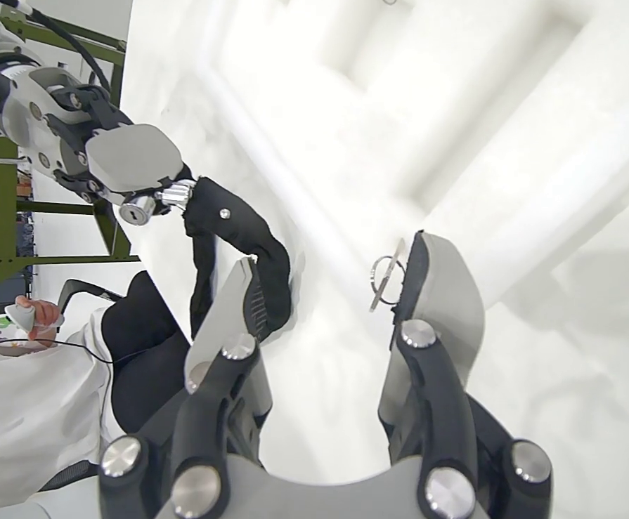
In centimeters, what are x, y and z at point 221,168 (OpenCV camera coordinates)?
(-10.2, -9.7, 36.5)

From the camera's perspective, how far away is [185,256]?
445mm

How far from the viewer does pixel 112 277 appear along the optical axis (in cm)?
273.7

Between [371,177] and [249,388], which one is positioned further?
[371,177]

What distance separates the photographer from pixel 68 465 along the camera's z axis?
2.449 ft

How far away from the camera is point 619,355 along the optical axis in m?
0.126

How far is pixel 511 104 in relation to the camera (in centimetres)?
12.6

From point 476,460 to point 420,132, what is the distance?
138mm

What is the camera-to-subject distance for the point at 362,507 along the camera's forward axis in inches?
2.16

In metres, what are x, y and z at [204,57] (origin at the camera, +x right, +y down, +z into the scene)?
(-0.094, -0.169, 0.283)

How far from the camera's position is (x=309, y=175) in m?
0.210

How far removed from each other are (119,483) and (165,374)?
73.3 centimetres

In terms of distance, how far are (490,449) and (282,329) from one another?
0.249m

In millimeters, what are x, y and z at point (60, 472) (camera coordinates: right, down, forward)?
(-572, 478, 743)

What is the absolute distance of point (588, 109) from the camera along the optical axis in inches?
4.17

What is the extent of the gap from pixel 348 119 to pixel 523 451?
0.172 meters

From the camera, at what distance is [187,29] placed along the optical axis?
0.401 meters

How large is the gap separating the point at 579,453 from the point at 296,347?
0.208 metres

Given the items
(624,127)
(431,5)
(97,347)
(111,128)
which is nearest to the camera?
(624,127)

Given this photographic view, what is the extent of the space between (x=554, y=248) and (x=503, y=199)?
0.027m

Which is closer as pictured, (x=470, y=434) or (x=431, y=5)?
(x=470, y=434)

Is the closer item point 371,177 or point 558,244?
point 558,244

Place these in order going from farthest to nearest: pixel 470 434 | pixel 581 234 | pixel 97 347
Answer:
1. pixel 97 347
2. pixel 581 234
3. pixel 470 434
